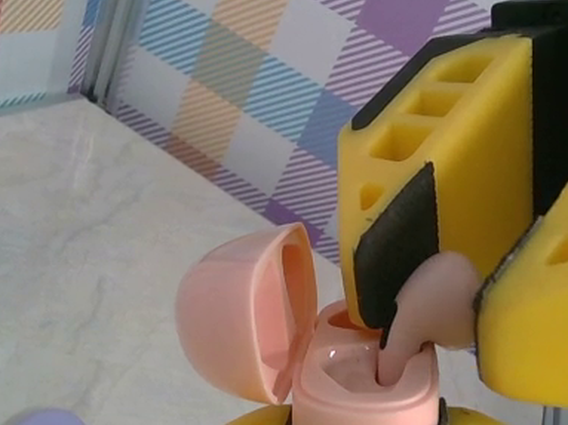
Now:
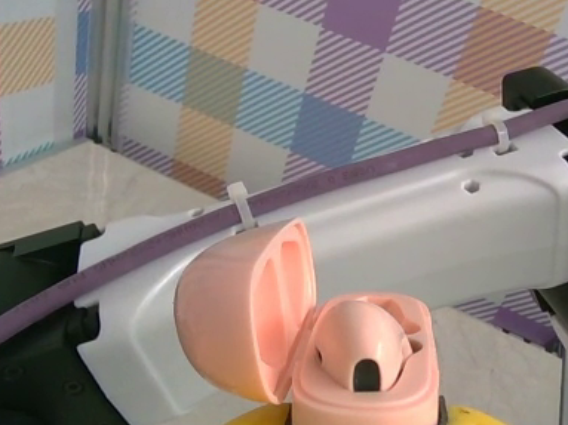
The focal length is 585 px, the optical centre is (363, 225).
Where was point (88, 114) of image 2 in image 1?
[87, 70]
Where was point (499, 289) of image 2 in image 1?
moved
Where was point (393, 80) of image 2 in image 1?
hidden
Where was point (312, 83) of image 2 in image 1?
[333, 80]
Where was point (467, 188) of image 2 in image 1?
out of view
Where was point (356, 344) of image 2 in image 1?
moved
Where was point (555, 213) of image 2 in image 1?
out of view
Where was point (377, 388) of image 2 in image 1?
moved
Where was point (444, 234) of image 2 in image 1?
out of view
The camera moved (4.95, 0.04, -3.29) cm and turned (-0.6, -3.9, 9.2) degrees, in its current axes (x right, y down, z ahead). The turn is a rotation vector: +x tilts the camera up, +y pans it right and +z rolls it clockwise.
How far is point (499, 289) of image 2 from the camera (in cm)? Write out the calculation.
Same point in image 1: it moved, so can't triangulate
Depth by eye ~ 21.8 cm
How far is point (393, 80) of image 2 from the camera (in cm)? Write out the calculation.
Same point in image 1: hidden, so can't triangulate
Depth by eye ~ 72.6 cm
